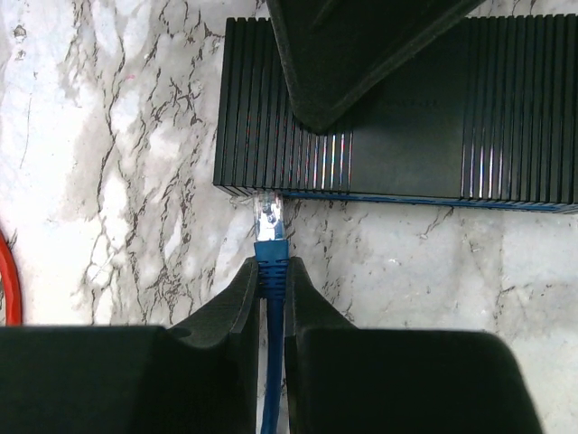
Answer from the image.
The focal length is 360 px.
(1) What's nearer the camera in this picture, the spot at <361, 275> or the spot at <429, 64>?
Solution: The spot at <429, 64>.
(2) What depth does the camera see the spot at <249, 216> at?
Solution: 0.16 metres.
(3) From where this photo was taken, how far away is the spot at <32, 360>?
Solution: 0.03 metres.
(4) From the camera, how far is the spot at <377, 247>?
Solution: 0.15 metres.
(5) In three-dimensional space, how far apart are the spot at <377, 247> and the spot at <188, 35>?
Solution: 0.13 metres.
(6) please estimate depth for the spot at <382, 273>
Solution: 0.15 metres.
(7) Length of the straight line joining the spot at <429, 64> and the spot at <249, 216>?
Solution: 0.09 metres.
